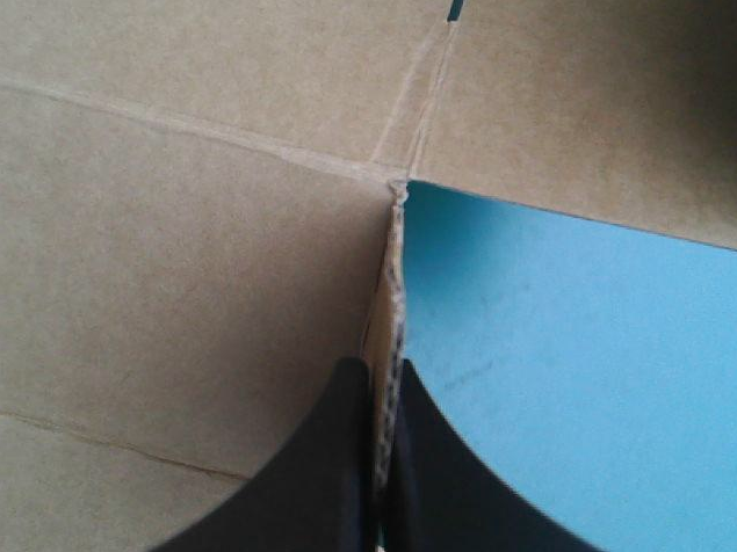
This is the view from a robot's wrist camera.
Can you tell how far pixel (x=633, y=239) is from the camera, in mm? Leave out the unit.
285
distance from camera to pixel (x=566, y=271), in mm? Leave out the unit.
276
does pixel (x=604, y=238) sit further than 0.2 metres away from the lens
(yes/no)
yes
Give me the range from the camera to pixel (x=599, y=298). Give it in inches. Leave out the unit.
10.9
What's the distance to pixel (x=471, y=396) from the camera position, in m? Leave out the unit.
0.259
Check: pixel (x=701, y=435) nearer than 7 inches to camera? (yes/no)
no
